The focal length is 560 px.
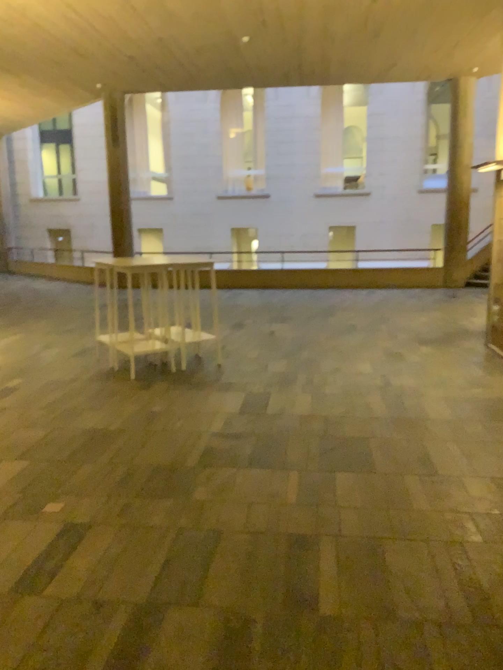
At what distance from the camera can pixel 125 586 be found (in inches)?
95.5

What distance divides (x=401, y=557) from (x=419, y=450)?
1.31 metres

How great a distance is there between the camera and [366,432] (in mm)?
4160

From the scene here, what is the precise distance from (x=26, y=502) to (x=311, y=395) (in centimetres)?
251

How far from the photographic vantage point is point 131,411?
461cm

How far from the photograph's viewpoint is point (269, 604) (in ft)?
7.56

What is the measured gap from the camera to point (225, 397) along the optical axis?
15.9ft

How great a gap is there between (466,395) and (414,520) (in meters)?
2.21

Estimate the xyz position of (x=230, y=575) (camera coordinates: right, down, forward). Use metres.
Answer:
(-0.09, 1.11, 2.50)

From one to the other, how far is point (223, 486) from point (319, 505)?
601 mm

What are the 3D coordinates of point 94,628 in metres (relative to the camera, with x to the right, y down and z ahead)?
(-0.61, 1.17, 2.18)

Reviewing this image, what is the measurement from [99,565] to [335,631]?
1105 millimetres

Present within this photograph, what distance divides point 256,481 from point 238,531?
0.58m

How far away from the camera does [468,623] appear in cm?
218

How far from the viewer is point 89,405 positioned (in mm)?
4727

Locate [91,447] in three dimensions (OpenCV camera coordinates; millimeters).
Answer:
(-1118, 846, 3949)

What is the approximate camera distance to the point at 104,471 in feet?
11.7

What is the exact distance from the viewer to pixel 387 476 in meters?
3.45
